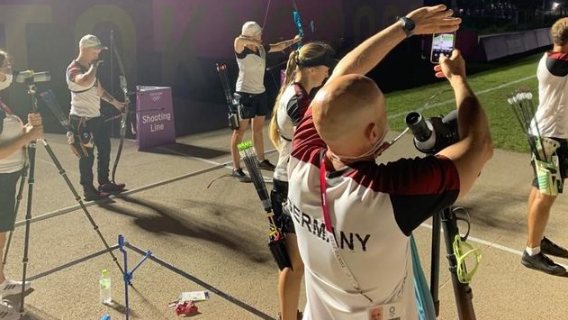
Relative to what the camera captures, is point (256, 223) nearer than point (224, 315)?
No

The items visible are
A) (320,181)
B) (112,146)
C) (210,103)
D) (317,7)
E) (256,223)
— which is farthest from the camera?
(317,7)

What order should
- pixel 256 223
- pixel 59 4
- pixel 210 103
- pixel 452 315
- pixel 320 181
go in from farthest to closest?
pixel 210 103, pixel 59 4, pixel 256 223, pixel 452 315, pixel 320 181

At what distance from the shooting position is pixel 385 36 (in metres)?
2.32

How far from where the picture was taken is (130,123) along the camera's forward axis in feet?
32.4

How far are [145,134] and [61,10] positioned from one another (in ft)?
14.3

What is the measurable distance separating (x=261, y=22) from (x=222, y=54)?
2161mm

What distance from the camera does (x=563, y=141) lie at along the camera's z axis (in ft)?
15.7

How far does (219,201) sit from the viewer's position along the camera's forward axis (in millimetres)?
6572

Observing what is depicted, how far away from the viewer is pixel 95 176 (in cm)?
762

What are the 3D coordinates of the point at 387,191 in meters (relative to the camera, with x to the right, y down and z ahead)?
(0.33, 0.10, 1.74)

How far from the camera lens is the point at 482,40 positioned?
74.4 feet

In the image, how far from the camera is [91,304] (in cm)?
430

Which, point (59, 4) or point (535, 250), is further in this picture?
point (59, 4)

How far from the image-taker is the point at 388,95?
14.8 meters

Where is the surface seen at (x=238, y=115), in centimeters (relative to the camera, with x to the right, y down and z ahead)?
(-64, -62, 774)

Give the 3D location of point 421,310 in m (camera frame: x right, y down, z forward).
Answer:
(0.62, 0.67, 2.49)

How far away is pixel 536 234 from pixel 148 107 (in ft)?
21.1

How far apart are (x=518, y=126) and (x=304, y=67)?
816cm

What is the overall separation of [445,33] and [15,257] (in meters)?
4.35

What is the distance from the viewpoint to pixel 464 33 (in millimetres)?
23323

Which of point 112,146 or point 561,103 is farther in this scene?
point 112,146

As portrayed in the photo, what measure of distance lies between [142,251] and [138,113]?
14.6 ft
